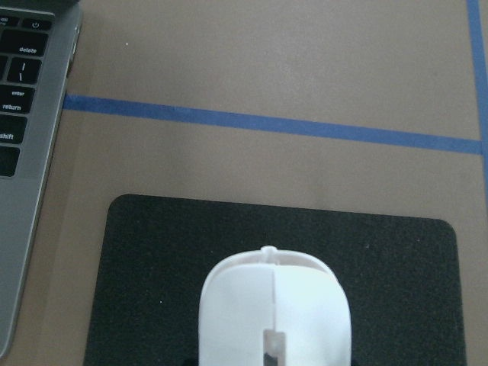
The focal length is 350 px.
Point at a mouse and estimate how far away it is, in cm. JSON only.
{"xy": [274, 306], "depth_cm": 12.1}
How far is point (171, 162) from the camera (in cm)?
21.3
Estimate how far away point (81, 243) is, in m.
0.197
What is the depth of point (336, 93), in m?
0.235
